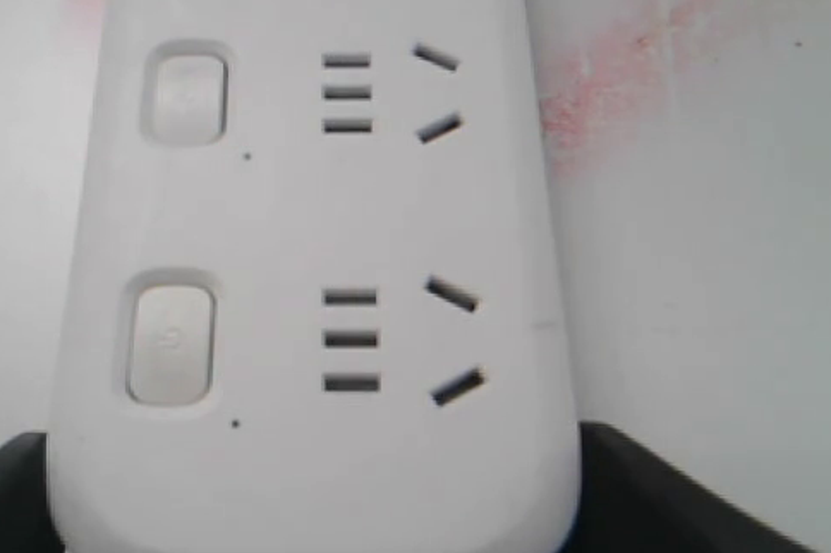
Input: In the gripper's own frame, what is the left/right and up/down move toward the power strip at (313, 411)?
a: left by 0.1 centimetres; up by 2.3 centimetres
b: left by 0.1 centimetres; down by 2.3 centimetres
Output: a
